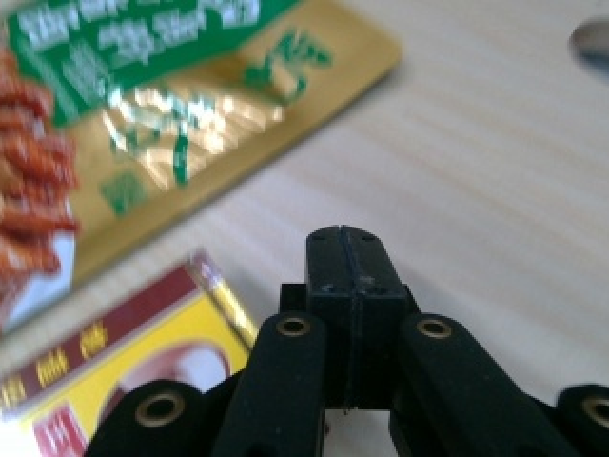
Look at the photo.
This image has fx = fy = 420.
### Which is more close to camera, the box located at (x=96, y=379) or the spot at pixel (x=151, y=92)?
box located at (x=96, y=379)

### Distance from camera: which is greater, the spot at pixel (x=19, y=158) or the spot at pixel (x=444, y=101)?
spot at pixel (x=444, y=101)

### Compare the depth of the spot at pixel (x=40, y=31) and the spot at pixel (x=465, y=164). Which is farther?
spot at pixel (x=40, y=31)

